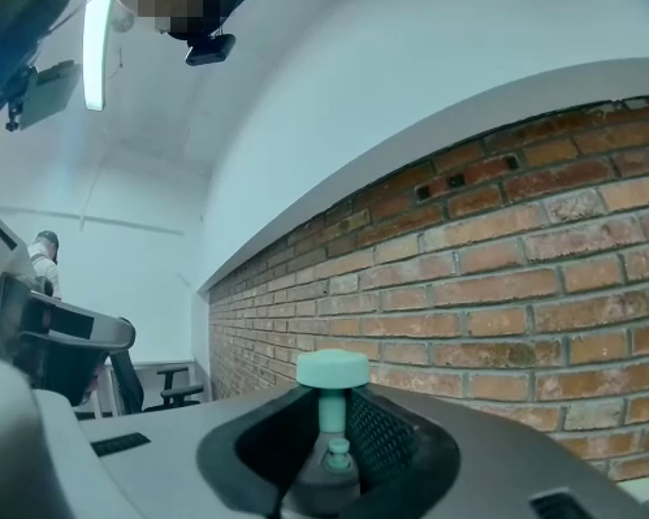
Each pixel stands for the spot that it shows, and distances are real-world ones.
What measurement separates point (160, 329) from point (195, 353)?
44.2cm

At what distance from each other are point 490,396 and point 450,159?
0.47m

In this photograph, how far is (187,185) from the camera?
225.9 centimetres

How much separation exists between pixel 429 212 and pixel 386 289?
7.69 inches

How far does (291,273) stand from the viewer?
0.75 meters

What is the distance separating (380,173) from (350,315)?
358 millimetres

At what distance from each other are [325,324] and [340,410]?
48.9cm

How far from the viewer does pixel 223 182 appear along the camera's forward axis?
157.2cm

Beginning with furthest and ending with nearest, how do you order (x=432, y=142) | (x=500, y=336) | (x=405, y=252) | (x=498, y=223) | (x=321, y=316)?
(x=321, y=316)
(x=405, y=252)
(x=432, y=142)
(x=498, y=223)
(x=500, y=336)

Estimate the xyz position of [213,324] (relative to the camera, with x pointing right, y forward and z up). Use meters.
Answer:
(-1.076, 1.693, -0.601)

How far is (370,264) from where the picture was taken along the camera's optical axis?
1.583ft

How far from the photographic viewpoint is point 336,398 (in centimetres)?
8.7

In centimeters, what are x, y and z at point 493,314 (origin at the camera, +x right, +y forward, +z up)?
(28.8, 25.9, -8.5)

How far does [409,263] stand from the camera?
404mm

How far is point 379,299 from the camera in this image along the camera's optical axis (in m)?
0.44

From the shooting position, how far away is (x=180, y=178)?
7.206ft

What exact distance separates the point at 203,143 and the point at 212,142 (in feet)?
0.39

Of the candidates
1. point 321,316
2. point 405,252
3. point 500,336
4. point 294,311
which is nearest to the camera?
point 500,336

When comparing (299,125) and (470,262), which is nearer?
(470,262)

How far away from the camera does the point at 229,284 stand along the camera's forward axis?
4.579 ft

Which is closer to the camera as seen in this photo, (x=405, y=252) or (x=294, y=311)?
(x=405, y=252)

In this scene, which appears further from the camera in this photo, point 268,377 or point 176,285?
point 176,285

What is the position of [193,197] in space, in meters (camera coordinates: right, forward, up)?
(-1.686, 2.275, 0.842)
